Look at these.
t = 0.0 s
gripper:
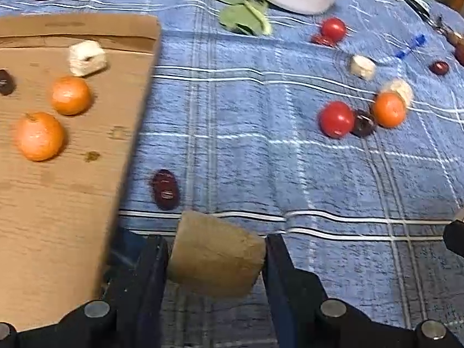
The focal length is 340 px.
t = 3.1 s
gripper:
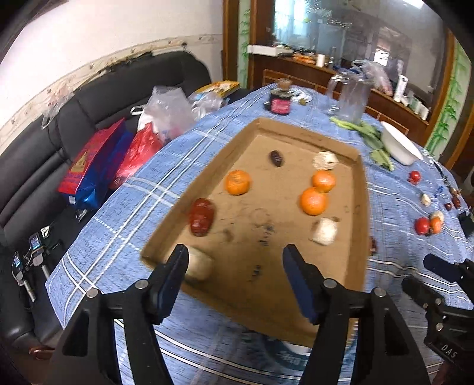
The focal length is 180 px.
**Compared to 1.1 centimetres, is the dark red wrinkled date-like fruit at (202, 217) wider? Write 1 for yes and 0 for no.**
1

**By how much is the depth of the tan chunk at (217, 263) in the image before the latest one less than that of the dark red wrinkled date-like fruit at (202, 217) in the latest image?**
8.4 centimetres.

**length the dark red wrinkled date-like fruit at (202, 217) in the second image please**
4.1 centimetres.

